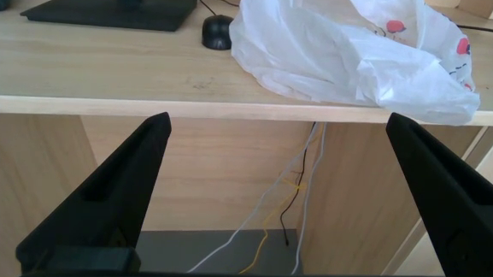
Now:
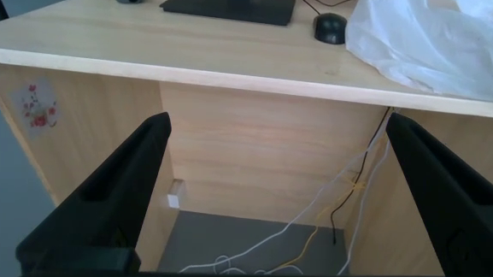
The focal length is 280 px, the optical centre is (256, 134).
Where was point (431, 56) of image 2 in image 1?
[300, 62]
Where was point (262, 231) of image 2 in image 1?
[212, 241]
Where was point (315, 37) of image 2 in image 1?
[202, 43]
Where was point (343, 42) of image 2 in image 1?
[229, 47]
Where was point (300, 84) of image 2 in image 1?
[158, 103]
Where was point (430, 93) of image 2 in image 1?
[306, 102]
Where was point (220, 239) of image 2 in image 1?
[168, 256]
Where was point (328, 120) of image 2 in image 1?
[262, 122]
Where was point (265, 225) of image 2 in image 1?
[215, 234]
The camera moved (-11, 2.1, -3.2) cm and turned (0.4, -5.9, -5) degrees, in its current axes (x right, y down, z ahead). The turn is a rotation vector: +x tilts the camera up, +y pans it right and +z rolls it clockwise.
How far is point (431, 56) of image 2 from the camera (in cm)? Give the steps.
Match in image 1: (300, 62)
Lens distortion: small
Without the rotation = (300, 62) rotated by (-0.4, 5.9, 5) degrees = (336, 68)
Shift in x = 336 - 431 = -95 px
Pixels from centre = 336 - 256 = 80 px
Depth = (focal length · move right - pixels from centre · move ahead) / shift = (280 · (-11) - 80 · (-3.2)) / (-95) = (-3080 - (-256)) / (-95) = -2824 / (-95) = 29.7 cm
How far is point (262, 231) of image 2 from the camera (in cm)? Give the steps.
Match in image 1: (212, 241)
Lens distortion: small
Without the rotation = (212, 241) rotated by (-0.4, 5.9, 5) degrees = (232, 239)
Shift in x = 232 - 262 = -30 px
Pixels from centre = 232 - 256 = -24 px
Depth = (focal length · move right - pixels from centre · move ahead) / shift = (280 · (-11) - (-24) · (-3.2)) / (-30) = (-3080 - 76.8) / (-30) = -3156.8 / (-30) = 105.2 cm
